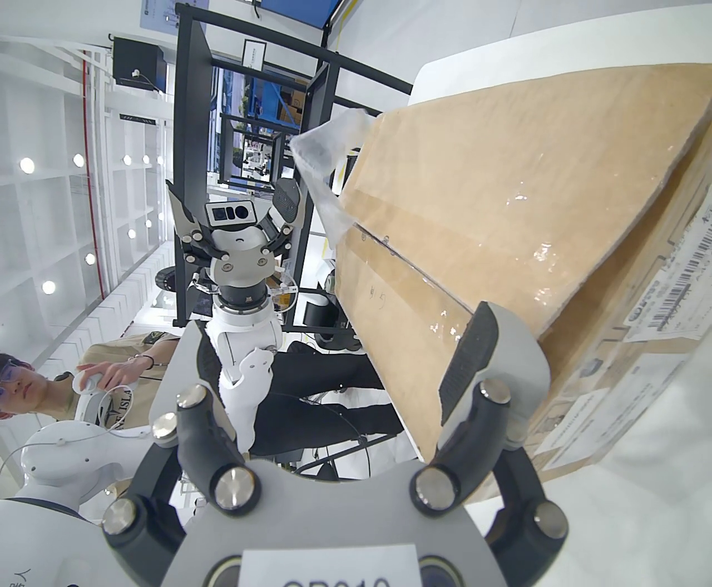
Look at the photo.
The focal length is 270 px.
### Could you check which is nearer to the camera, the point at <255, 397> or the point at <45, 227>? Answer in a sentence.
Between the point at <255, 397> and the point at <45, 227>, the lens is nearest to the point at <255, 397>.

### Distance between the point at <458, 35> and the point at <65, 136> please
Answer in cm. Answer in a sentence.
A string stretched from the point at <458, 35> to the point at <65, 136> would measure 486.6 cm.

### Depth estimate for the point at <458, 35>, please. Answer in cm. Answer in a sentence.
The camera's distance to the point at <458, 35> comes out to 123.7 cm.

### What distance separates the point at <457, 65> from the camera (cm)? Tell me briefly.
The scene depth at the point at <457, 65> is 42.4 cm.

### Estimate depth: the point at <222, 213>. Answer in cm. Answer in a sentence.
The camera is separated from the point at <222, 213> by 34.9 cm.

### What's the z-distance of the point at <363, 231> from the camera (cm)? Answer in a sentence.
From the lens, the point at <363, 231> is about 30.6 cm away.

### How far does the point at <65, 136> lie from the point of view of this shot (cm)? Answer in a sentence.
The z-distance from the camera to the point at <65, 136> is 334.6 cm.

